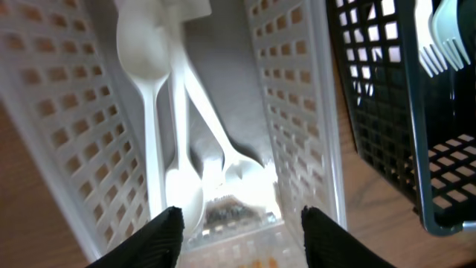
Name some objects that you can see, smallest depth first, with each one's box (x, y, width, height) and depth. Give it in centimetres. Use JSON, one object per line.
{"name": "white plastic basket", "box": [0, 0, 347, 267], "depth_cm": 11.4}
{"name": "black plastic basket", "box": [327, 0, 149, 235], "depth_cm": 12.4}
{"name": "white plastic spoon", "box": [117, 0, 53, 219], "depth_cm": 16.8}
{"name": "white plastic fork", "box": [431, 0, 40, 71], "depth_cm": 19.1}
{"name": "white plastic fork", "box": [414, 0, 34, 77], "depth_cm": 19.7}
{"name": "white plastic spoon", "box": [165, 5, 40, 233], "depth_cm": 19.9}
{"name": "white plastic spoon", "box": [178, 45, 86, 137], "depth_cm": 20.4}

